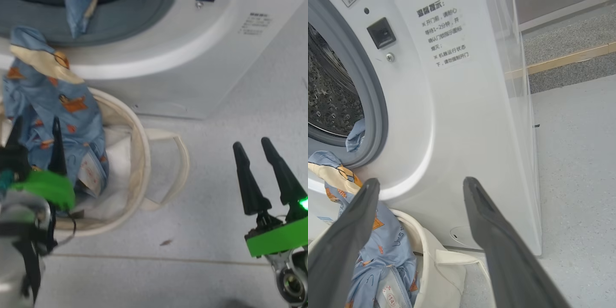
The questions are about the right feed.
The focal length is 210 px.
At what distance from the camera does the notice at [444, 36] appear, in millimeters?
169 millimeters
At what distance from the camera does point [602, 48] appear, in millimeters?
752 millimeters
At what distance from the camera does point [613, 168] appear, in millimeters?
559 millimeters
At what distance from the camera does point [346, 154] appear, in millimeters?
360 millimeters
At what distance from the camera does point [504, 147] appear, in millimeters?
245 millimeters
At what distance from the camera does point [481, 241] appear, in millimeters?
81 millimeters
